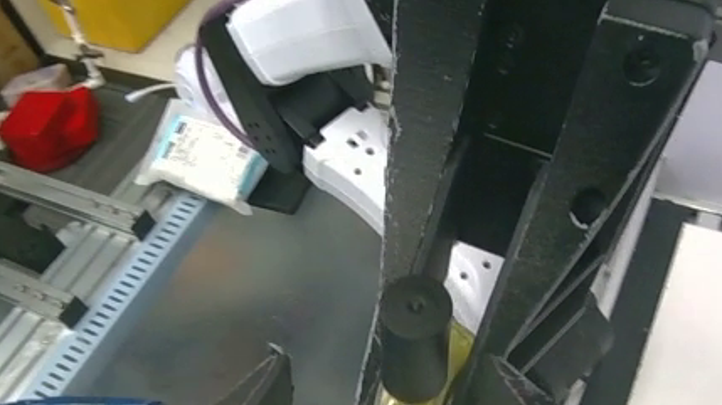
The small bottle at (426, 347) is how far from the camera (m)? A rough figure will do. The camera is 0.14 meters from the small bottle at (426, 347).
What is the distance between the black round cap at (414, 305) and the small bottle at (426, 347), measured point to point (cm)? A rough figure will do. I get 1 centimeter.
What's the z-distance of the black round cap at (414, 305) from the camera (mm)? Approximately 139 millimeters.
